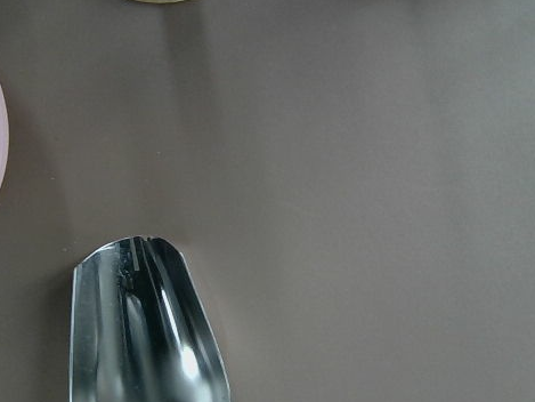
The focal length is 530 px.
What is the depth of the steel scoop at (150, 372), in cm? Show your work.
Actual size ≈ 9.3 cm
Edge pixels: (70, 372), (224, 372)
Size in pixels = 224 − 70 = 154 px
Distance from the camera = focal length × actual size / size in pixels = 530 × 9.3 / 154 = 32.0 cm
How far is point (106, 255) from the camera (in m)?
0.331
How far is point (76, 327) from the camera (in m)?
0.323
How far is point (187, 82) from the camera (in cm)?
33.1
